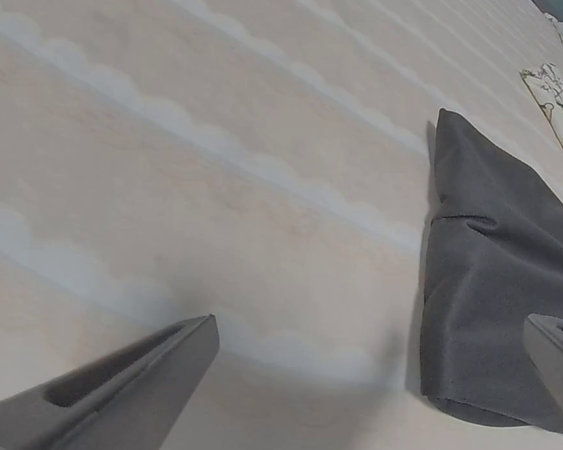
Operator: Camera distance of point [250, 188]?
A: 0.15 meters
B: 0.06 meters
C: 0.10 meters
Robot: A
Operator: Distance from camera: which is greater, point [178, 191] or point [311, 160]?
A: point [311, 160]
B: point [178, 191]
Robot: A
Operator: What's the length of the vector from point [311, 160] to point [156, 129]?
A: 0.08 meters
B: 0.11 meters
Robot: A
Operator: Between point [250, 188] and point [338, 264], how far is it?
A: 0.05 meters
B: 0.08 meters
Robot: A
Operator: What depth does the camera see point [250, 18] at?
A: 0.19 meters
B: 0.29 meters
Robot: A
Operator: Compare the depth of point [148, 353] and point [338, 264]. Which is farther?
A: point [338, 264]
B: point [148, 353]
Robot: A
